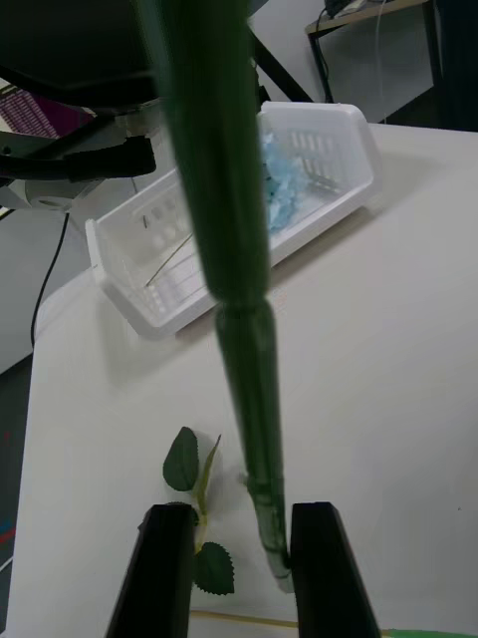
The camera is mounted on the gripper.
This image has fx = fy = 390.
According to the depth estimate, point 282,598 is 24.6cm from the camera.
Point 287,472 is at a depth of 30.6cm.
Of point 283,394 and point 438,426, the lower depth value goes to point 438,426.
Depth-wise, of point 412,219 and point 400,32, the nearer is point 412,219.
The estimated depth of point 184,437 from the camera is 36.8cm.
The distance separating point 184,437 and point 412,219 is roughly 35.3cm.
